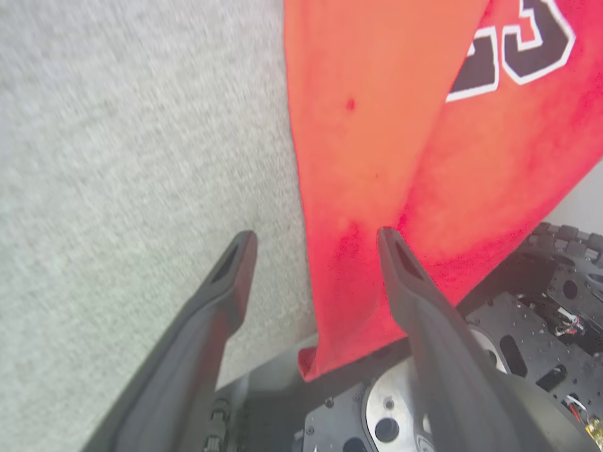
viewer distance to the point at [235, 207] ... 0.128m
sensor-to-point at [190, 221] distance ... 0.126m
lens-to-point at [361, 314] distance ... 0.144m
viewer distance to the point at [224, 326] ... 0.081m
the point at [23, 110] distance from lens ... 0.111m
